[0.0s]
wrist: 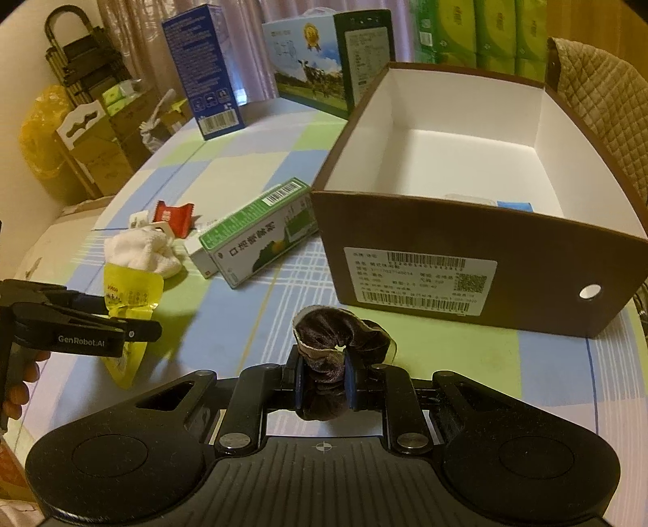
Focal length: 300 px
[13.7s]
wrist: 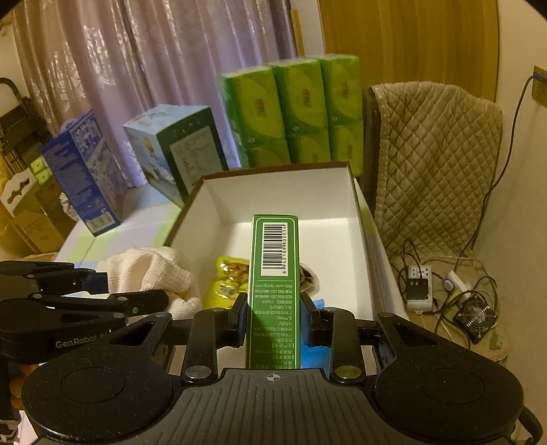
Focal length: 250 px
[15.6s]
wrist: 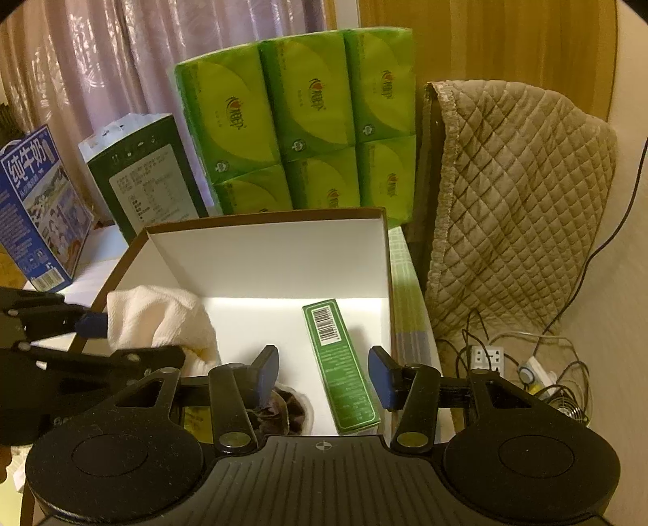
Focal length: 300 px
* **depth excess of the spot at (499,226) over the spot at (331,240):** 16 centimeters
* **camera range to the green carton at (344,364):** 22 centimeters
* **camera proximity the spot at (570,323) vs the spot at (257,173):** the spot at (257,173)
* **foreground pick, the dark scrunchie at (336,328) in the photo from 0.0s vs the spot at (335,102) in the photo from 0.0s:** the dark scrunchie at (336,328) in the photo from 0.0s
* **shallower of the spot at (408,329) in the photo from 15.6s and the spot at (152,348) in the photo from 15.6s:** the spot at (152,348) in the photo from 15.6s
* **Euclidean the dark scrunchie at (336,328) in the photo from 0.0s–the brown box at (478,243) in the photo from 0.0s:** 10 centimeters
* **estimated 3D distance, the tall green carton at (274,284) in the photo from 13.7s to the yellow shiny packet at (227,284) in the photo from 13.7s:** 26 centimeters
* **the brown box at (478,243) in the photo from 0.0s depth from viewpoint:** 16 centimeters
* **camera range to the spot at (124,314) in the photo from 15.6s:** 17 centimeters
